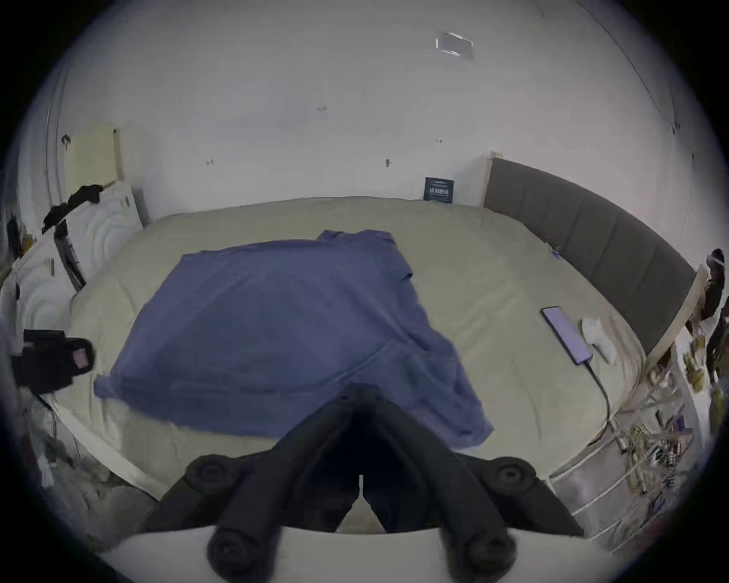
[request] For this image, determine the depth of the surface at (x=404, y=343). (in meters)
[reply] 0.311
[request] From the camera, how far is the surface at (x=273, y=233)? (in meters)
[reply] 0.633
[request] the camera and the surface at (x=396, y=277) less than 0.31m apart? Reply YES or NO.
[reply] NO
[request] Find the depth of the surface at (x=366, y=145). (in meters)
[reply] 0.931
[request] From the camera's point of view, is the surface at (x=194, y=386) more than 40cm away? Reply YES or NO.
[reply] NO
